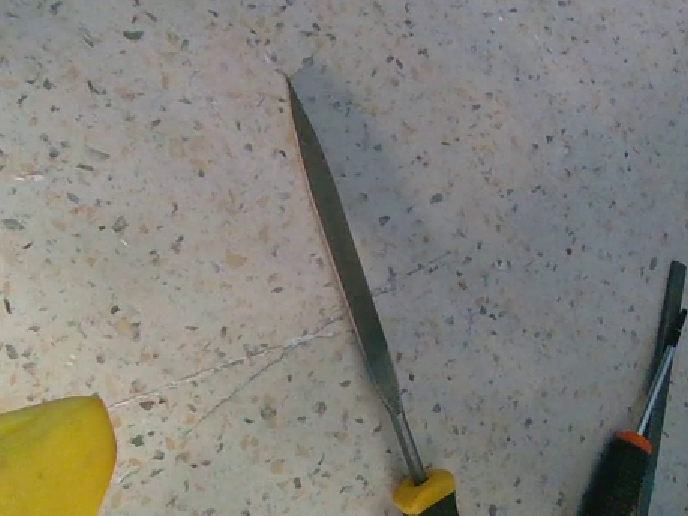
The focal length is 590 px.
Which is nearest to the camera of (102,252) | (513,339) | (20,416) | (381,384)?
(20,416)

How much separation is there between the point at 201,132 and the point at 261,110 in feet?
0.055

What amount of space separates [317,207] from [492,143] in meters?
0.063

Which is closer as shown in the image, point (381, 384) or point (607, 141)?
point (381, 384)

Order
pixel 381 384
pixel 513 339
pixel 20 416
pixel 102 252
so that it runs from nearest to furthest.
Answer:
pixel 20 416
pixel 102 252
pixel 381 384
pixel 513 339

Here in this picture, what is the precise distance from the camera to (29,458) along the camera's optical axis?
0.080 m

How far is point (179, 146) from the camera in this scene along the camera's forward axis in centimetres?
14.5

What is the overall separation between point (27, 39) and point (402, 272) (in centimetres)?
10.8

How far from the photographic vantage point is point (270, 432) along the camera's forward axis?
6.05 inches

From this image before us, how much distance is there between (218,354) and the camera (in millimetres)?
149

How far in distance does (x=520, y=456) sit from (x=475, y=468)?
17 mm

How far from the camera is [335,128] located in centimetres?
16.0

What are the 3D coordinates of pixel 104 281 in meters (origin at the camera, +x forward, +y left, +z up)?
(0.139, 0.055, -0.005)

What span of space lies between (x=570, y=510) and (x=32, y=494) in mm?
167

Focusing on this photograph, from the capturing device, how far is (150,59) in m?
0.142

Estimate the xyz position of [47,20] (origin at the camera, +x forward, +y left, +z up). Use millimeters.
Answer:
(134, 67, 54)

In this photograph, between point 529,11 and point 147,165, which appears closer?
point 147,165

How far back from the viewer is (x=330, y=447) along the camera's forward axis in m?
0.160

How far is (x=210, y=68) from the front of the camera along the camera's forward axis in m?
0.148

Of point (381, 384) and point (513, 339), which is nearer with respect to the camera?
point (381, 384)

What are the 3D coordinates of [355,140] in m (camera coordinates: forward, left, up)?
(0.162, -0.004, 0.033)

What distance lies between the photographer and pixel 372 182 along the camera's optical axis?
0.539ft

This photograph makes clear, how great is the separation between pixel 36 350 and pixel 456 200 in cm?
11.5
